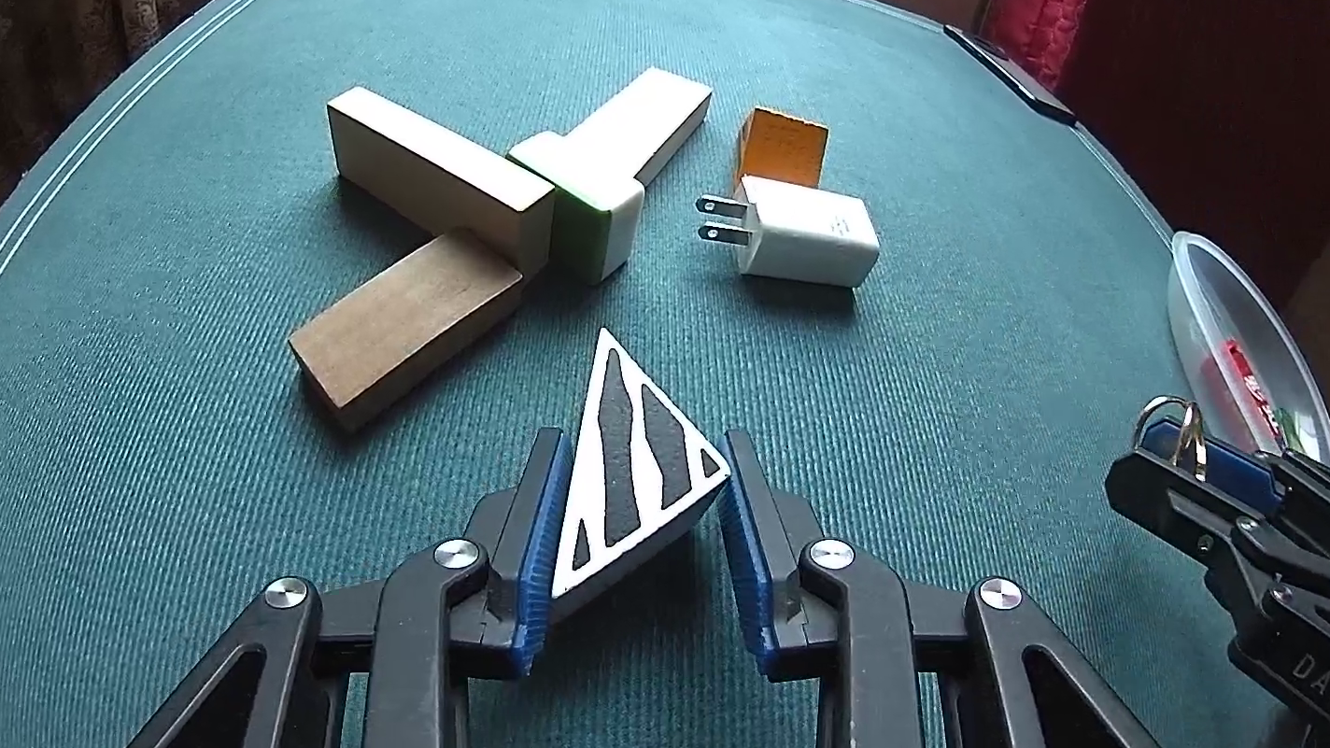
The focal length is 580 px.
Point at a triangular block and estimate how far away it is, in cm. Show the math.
Location: (645, 476)
Endpoints: (573, 472), (713, 500)
Span in the image = √((713 - 573)² + (500 - 472)²) = 143 px
Actual span ≈ 2.6 cm
Distance = focal length · actual span / span in the image = 580 · 2.6 / 143 = 10.5 cm
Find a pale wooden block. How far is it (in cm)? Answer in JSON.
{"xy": [422, 168], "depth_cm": 15.5}
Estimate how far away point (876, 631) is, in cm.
6.2
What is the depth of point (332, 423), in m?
0.125
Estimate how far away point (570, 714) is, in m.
0.092
